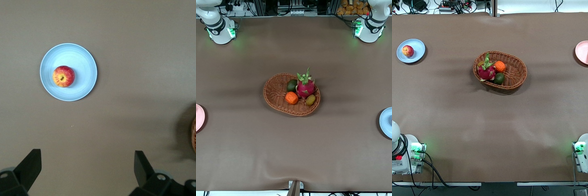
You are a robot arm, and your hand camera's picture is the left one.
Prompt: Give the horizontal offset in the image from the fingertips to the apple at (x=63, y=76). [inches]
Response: 4 inches left

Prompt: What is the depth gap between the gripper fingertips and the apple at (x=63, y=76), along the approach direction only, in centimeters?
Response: 35 centimeters

